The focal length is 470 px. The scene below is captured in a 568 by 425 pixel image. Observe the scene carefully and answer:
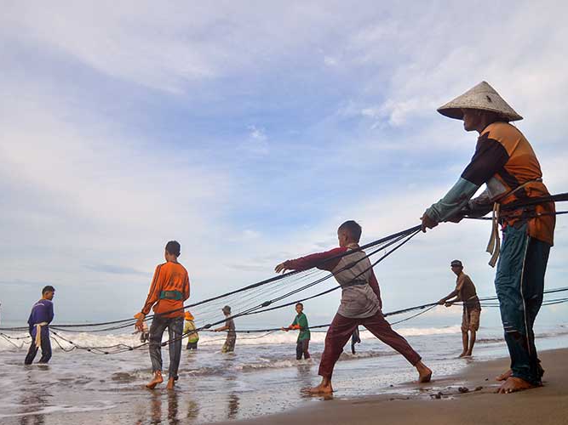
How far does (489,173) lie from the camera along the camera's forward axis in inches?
133

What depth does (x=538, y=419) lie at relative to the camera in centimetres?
224

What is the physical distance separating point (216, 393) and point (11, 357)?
10.8m

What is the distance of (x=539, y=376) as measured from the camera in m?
3.40

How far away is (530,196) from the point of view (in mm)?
3299

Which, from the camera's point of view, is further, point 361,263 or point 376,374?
point 376,374

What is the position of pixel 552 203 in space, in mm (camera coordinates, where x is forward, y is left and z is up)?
(3315, -1850, 61)

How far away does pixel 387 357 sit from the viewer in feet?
43.6

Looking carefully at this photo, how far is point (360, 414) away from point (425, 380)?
8.29 feet

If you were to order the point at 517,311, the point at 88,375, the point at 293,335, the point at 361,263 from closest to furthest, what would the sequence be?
the point at 517,311 < the point at 361,263 < the point at 88,375 < the point at 293,335

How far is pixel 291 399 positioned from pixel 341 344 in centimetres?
79

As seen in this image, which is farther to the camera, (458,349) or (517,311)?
(458,349)

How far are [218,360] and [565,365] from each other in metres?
9.98

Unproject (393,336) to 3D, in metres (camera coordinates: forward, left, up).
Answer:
(5.30, -1.22, -1.38)

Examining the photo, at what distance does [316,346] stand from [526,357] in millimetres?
18554

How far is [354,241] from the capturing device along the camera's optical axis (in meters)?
5.49

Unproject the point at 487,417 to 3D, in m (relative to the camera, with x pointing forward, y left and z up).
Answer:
(2.40, -1.02, -1.03)

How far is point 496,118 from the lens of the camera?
12.1 feet

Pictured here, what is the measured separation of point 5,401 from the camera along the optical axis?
5864mm

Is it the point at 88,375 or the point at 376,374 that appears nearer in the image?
the point at 376,374

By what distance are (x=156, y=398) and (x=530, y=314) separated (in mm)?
4393

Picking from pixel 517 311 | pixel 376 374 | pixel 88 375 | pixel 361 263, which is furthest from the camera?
pixel 88 375

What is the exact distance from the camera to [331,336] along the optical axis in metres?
5.18
